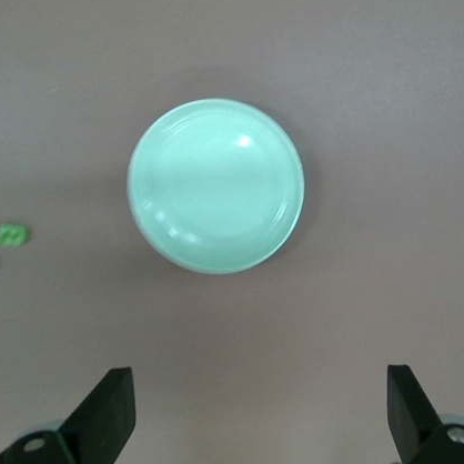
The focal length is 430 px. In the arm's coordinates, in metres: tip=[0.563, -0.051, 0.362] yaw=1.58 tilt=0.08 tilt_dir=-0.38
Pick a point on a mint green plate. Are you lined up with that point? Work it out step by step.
Mint green plate: at (217, 187)
Spot straight below the gripper: (286, 210)
Error right in the picture ~ -0.082 m
Error up in the picture ~ 0.028 m
Picture right, in the arm's axes = (cos(yaw), sin(yaw)) = (cos(1.58), sin(1.58)) = (-0.009, 1.000)
Picture up, in the arm's axes = (-sin(yaw), cos(yaw)) = (-1.000, -0.009)
Move = error right * picture right + error up * picture up = -0.082 * (-0.009, 1.000) + 0.028 * (-1.000, -0.009) = (-0.027, -0.082) m
New position = tip + move = (0.563, -0.051) + (-0.027, -0.082) = (0.536, -0.133) m
Distance to move = sqrt((-0.027)**2 + (-0.082)**2) = 0.086 m
Lined up (within 0.02 m)? 0.086 >= 0.02, so no
